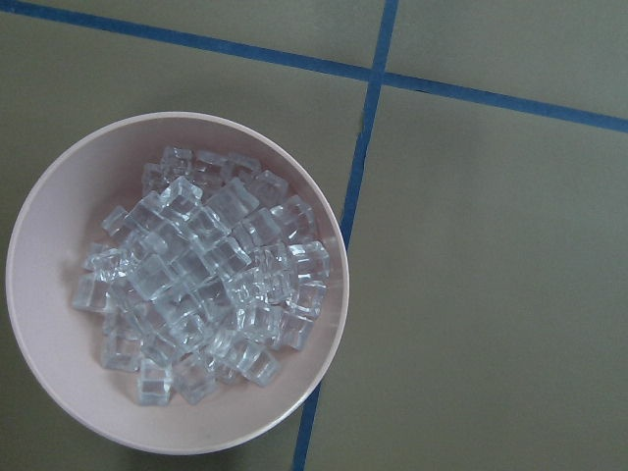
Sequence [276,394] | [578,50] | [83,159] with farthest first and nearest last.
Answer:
[578,50] → [276,394] → [83,159]

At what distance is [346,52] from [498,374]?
0.923 feet

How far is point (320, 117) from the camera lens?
0.355 m

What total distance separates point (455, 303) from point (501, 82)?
176mm

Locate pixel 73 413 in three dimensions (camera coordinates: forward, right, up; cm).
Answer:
(26.7, -14.3, -10.6)

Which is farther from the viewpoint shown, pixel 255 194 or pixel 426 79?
pixel 426 79

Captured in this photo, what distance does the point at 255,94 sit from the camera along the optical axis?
355 mm

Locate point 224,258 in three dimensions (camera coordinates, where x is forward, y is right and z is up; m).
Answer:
(0.302, -0.061, -0.016)

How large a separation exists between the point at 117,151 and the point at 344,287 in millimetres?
165

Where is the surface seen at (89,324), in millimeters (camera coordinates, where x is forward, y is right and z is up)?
(317, -158, -63)

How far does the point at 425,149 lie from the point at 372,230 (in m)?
0.075

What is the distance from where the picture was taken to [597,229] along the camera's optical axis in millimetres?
357

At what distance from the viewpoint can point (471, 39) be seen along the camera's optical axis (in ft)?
1.155

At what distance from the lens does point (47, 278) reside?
11.58 inches

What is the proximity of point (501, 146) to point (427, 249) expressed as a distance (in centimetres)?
9.9

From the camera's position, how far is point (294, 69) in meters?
0.354

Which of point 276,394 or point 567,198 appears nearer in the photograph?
point 276,394

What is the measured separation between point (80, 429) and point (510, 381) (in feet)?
1.139

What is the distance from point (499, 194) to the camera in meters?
0.356

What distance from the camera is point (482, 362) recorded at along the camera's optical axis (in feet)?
1.186

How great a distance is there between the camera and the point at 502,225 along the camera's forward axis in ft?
1.172

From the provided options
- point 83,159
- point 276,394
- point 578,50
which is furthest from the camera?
point 578,50
